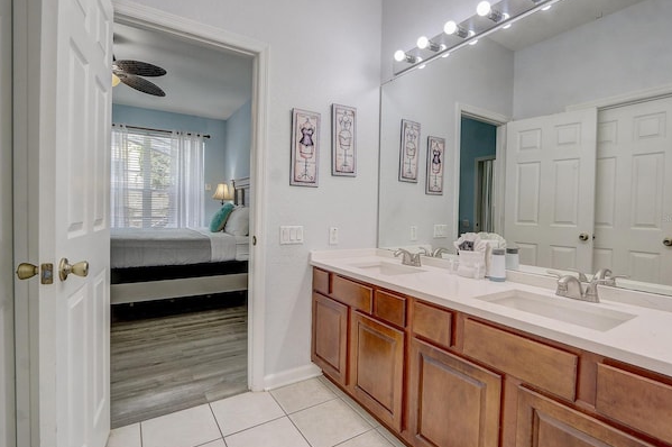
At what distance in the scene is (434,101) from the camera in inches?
88.5

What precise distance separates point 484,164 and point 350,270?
3.21 ft

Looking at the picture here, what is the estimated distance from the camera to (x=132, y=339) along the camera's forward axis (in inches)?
116

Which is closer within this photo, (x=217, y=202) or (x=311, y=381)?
(x=311, y=381)

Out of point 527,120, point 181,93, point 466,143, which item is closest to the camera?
point 527,120

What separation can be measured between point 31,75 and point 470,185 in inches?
76.8

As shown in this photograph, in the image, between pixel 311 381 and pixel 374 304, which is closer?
pixel 374 304

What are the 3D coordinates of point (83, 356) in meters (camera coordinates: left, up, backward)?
(0.94, -0.50, -1.32)

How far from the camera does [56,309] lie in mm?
976

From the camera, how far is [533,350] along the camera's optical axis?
1074mm

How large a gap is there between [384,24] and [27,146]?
7.73 ft

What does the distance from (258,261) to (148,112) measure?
16.5 ft

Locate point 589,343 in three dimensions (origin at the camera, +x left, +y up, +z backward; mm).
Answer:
(-699, -329, -940)

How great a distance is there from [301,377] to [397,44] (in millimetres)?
2403

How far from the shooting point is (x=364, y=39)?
248cm

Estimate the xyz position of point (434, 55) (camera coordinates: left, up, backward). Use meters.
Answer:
(-0.63, 1.07, -2.17)

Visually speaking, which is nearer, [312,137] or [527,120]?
[527,120]

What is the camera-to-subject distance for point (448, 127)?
216cm

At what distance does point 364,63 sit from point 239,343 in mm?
2424

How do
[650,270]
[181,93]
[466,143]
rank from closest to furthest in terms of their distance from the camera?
[650,270] < [466,143] < [181,93]

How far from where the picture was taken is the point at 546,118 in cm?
165

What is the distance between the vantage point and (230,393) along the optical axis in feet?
7.10

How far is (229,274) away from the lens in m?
4.02
